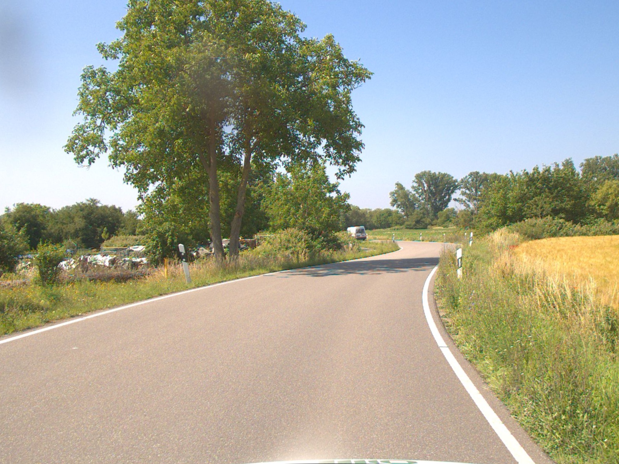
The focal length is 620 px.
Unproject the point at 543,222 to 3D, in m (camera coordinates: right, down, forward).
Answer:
(19.53, -0.73, 51.36)

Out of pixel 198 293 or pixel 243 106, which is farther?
pixel 243 106

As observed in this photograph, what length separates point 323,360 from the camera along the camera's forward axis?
7.29 m

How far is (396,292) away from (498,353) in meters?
8.05

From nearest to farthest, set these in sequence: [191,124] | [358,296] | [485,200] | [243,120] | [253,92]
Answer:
[358,296] → [253,92] → [191,124] → [243,120] → [485,200]

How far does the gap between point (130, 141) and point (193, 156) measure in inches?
198

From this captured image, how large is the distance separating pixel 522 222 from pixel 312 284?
38518mm

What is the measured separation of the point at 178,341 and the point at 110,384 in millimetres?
2421

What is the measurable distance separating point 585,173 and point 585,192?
420 cm

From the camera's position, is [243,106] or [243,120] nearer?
[243,106]

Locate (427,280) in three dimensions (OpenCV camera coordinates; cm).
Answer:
(345, 135, 1814)

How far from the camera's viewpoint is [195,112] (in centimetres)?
2753

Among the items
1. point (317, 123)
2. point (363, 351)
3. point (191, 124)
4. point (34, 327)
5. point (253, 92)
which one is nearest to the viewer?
point (363, 351)

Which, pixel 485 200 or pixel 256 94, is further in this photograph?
pixel 485 200

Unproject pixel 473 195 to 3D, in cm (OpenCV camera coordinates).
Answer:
(1718, -361, 6495)

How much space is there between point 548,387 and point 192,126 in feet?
73.4

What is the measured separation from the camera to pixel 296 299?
1352cm

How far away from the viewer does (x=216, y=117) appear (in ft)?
83.5

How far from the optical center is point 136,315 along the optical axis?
35.5ft

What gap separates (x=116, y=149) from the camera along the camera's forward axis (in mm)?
24609

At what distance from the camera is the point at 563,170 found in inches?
2303

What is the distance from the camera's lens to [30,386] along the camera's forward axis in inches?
235

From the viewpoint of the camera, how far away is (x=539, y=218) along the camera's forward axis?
51.1 meters
